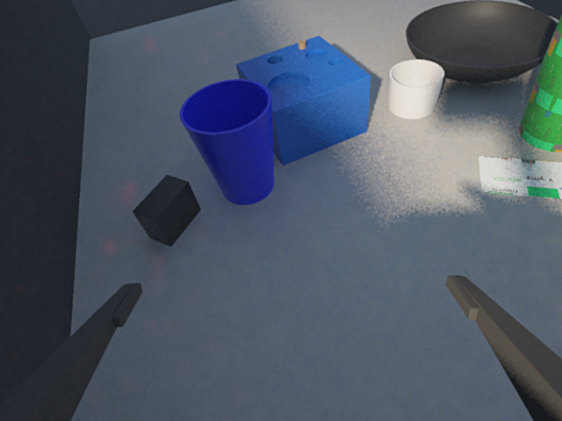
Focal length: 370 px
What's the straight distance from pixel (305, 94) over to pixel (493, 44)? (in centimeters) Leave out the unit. 33.8
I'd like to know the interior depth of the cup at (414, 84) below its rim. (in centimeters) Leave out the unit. 3.9
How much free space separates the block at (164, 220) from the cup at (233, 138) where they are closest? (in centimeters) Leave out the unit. 2.4
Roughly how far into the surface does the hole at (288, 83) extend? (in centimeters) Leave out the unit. 0.6
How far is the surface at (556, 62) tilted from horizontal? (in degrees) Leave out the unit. 89
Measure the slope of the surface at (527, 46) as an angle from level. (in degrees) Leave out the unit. 38
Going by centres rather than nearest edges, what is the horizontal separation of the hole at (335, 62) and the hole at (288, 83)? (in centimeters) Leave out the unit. 6.5
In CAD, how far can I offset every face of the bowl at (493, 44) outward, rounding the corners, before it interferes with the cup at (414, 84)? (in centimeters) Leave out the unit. 0.5
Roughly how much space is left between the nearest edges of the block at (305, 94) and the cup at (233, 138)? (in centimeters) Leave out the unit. 0.9
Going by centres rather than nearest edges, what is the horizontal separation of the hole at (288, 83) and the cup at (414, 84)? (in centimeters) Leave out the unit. 15.8
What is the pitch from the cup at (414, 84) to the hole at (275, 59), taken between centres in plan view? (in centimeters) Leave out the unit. 16.9
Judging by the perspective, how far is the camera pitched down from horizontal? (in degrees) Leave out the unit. 49
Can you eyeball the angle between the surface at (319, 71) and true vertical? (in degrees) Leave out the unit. 90
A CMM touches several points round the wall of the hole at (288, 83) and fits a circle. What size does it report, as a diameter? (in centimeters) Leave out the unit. 4.7
